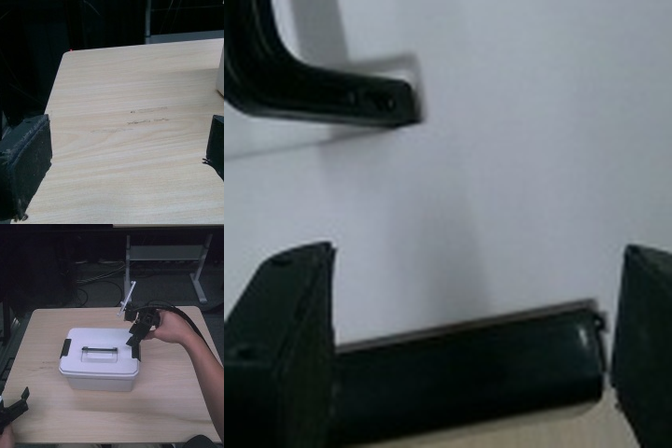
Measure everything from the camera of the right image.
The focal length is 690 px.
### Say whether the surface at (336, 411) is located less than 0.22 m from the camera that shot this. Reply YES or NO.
YES

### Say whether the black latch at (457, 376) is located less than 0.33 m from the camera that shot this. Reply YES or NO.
YES

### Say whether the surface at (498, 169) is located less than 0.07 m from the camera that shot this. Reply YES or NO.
NO

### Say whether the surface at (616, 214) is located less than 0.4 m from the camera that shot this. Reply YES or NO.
YES

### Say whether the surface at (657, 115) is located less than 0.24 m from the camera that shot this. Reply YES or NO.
YES

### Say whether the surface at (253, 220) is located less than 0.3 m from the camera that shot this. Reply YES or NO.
YES

